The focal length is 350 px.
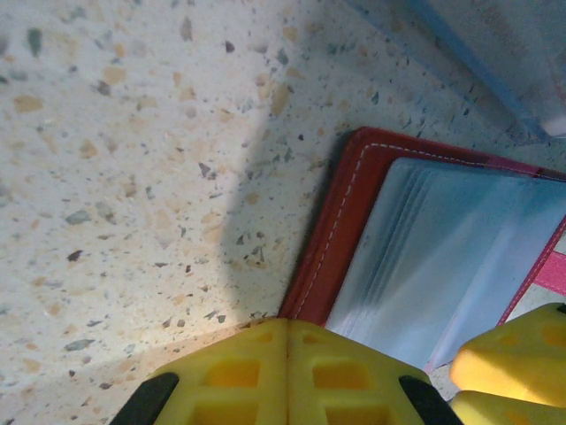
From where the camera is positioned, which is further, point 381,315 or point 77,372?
point 381,315

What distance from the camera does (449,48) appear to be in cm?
8.0

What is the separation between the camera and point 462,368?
10.6 cm

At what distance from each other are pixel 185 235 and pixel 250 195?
0.049 feet

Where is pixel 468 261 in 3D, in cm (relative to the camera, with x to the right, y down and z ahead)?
(6.5, 1.7, 12.0)

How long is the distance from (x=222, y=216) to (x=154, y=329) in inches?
1.13

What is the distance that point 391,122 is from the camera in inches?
3.20

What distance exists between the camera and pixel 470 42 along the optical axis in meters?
0.080

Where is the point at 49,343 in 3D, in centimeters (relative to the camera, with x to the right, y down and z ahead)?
(-4.2, 2.4, 6.1)

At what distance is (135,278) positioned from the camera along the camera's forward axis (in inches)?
2.54

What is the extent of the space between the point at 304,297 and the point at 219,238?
1.15 inches

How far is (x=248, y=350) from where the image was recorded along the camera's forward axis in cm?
7.2

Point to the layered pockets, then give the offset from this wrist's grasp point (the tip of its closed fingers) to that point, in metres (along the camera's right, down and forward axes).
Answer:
(433, 240), offset (0.042, -0.026, 0.006)

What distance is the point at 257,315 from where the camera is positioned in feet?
0.288

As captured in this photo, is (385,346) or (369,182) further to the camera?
(385,346)

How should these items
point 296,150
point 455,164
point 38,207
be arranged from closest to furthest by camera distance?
1. point 38,207
2. point 296,150
3. point 455,164

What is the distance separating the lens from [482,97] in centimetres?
9.6

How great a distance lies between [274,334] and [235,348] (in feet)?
0.035
